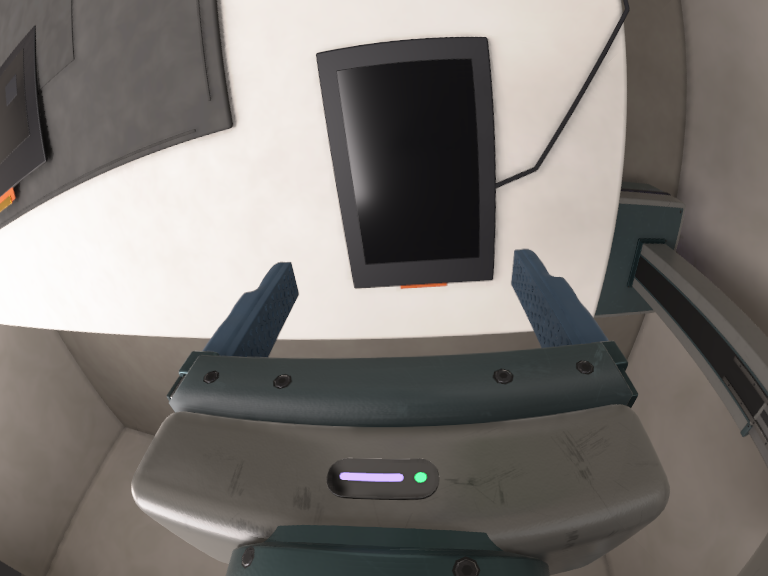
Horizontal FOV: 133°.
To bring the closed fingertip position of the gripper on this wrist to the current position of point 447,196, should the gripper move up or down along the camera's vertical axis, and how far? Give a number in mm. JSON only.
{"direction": "up", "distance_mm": 93}

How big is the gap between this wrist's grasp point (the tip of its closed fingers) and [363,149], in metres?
0.223

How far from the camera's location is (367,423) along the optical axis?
6.3 centimetres

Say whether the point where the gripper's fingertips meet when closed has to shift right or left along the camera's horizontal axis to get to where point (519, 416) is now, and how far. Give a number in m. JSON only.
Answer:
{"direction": "right", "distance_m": 0.018}

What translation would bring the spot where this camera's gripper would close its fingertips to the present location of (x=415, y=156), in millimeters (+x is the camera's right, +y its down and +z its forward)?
(24, -132, 170)

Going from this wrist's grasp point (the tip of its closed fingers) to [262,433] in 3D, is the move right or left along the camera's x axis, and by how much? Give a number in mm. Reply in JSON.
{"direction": "left", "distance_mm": 34}

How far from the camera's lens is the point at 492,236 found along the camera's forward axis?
0.375 metres

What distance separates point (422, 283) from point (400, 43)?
282 mm

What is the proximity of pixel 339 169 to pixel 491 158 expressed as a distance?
0.167 metres

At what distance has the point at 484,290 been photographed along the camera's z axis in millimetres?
420

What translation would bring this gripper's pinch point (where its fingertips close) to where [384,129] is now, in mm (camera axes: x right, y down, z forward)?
(-9, -158, 157)

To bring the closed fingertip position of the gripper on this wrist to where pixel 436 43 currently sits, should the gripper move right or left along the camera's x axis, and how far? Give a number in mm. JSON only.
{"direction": "right", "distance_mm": 44}

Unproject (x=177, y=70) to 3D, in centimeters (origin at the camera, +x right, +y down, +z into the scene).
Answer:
(-24.7, -26.0, 28.3)

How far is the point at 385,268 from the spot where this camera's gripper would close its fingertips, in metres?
0.246

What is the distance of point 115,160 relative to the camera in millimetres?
340

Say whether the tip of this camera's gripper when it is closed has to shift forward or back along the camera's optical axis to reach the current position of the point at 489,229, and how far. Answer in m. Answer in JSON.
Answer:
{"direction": "forward", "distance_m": 0.207}

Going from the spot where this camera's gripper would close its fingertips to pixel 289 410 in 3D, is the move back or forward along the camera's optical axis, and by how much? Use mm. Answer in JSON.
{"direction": "back", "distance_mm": 98}

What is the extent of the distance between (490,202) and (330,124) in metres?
0.196

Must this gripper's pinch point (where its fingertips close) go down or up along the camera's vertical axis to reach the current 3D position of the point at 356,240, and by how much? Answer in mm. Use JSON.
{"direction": "up", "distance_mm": 49}

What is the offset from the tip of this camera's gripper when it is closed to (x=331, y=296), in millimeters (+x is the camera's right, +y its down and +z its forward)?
(-80, 19, 280)
